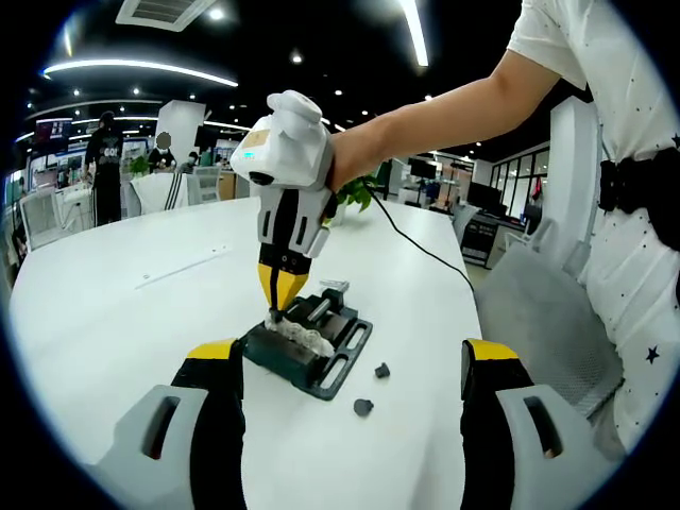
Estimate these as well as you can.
<question>What's the depth to point (285, 128)? [inches] Number only.</question>
<answer>5.8</answer>
<question>What's the depth to point (311, 397)? [inches] Number only.</question>
<answer>7.6</answer>
<question>What's the depth to point (422, 201)? [inches] Number only.</question>
<answer>202.9</answer>
<question>What's the depth to point (326, 273)? [inches] Number only.</question>
<answer>18.9</answer>
<question>What's the depth to point (526, 226)? [inches] Number only.</question>
<answer>92.0</answer>
<question>What's the depth to point (340, 310)? [inches] Number only.</question>
<answer>12.6</answer>
<question>Where along the depth axis is point (419, 400), counting from the camera? [inches] Number only.</question>
<answer>7.9</answer>
